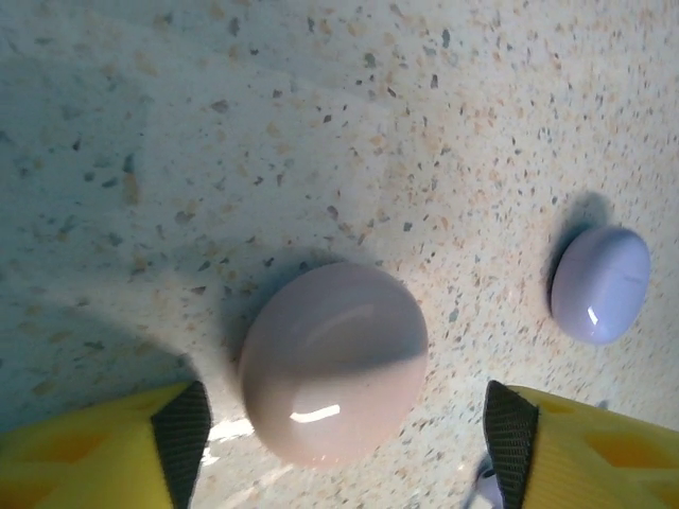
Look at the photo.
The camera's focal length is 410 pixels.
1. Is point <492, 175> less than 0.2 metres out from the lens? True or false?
true
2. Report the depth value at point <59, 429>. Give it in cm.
around 7.0 centimetres
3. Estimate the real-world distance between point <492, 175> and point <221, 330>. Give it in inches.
around 3.8 inches
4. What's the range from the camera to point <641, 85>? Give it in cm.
around 17.5 centimetres
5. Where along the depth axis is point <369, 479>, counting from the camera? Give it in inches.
around 5.2 inches
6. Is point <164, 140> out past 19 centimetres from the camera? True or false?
false
